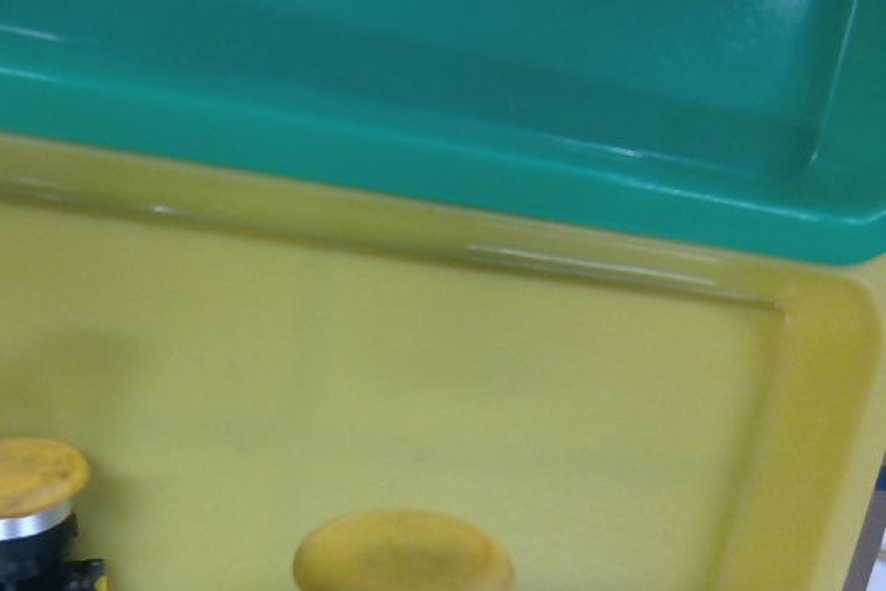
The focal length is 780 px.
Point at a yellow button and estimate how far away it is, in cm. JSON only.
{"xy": [402, 576], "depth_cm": 14.3}
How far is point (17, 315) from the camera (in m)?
0.207
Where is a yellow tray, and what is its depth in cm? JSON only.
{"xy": [270, 356], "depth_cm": 22.5}
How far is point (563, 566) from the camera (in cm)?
26.6
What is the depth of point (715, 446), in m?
0.267
